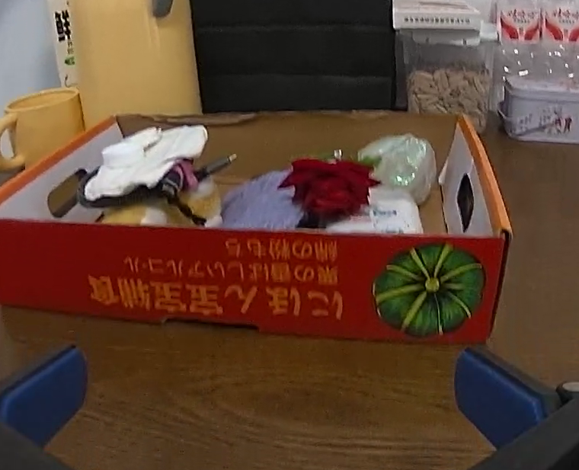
The depth of the spot at (129, 468) is twenty-four centimetres.
The camera's distance to the spot at (288, 193) is greater than its distance to the spot at (85, 254) by six centimetres.
Of the spot at (319, 94) and the spot at (279, 231), the more distant from the viewpoint is the spot at (319, 94).
The distance from the camera to the spot at (370, 292) is twenty-nine centimetres.
The spot at (288, 193) and the spot at (279, 231) are nine centimetres apart.
